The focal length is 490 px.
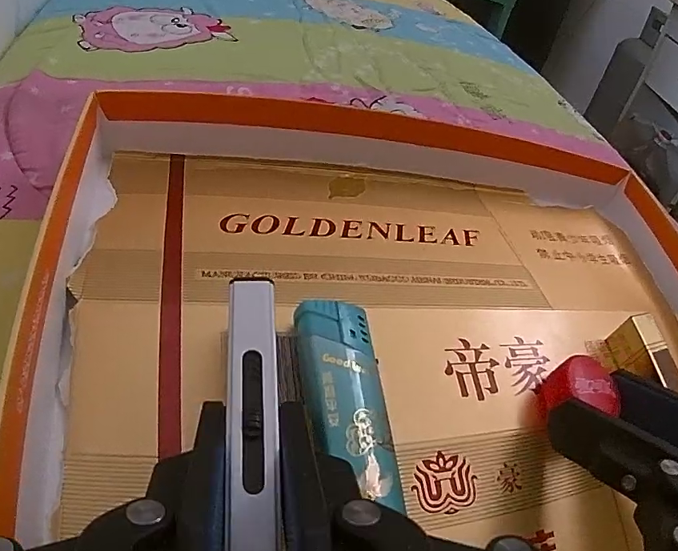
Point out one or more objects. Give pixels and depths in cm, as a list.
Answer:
- cartoon quilt (261, 50): 31.6 cm
- teal lighter (344, 397): 12.7 cm
- orange-rimmed box (35, 305): 10.8 cm
- slim white lighter (252, 418): 10.3 cm

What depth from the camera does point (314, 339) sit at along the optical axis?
13.5 cm

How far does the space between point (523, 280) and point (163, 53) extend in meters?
0.256

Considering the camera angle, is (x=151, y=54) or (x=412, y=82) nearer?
(x=151, y=54)

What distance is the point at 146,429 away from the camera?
11.7cm

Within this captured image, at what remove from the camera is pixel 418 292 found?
0.592 ft

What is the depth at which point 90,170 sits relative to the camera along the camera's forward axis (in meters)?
0.166

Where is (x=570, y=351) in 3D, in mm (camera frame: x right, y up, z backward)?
(95, -29, -183)

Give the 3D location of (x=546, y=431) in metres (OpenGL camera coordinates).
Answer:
(0.074, -0.053, -0.155)

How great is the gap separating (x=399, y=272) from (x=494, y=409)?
6.3 cm

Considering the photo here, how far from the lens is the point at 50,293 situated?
4.73 inches

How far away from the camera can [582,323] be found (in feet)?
0.644

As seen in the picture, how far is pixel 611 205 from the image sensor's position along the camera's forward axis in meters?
0.273

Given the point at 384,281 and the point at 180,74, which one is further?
the point at 180,74

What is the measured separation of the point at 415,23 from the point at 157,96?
380 mm

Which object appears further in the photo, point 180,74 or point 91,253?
point 180,74

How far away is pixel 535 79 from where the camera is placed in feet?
1.485

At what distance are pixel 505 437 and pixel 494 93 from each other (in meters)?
0.314
